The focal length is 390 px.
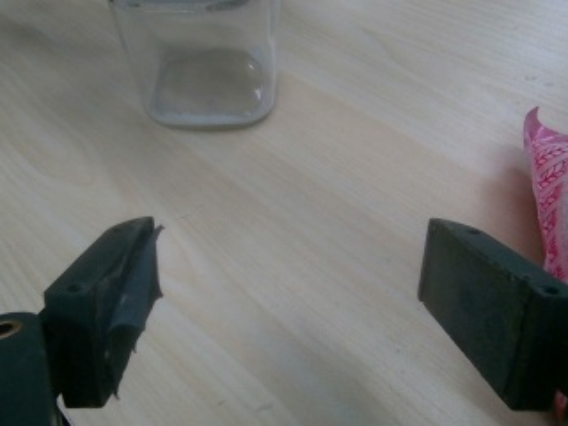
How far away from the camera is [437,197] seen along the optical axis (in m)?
0.182

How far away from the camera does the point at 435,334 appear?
145mm

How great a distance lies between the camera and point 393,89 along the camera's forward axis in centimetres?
22.5

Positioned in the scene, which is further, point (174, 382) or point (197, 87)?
point (197, 87)

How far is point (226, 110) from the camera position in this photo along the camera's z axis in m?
0.213

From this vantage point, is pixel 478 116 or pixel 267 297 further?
pixel 478 116

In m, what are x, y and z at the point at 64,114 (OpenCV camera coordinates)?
(-0.124, -0.056, 0.209)

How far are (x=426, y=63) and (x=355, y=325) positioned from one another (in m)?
0.173

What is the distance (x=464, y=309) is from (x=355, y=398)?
6.4 cm

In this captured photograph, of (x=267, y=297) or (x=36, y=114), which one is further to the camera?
(x=36, y=114)

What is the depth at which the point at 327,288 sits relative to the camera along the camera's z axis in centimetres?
15.5

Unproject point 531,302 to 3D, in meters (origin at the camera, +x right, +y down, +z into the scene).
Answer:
(0.042, 0.015, 0.069)

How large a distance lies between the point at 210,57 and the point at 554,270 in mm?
210

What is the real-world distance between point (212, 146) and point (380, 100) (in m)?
0.098

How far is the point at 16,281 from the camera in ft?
0.497

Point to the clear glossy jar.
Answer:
[201, 57]

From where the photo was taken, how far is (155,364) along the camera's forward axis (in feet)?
0.444

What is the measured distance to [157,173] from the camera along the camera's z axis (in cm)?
18.6
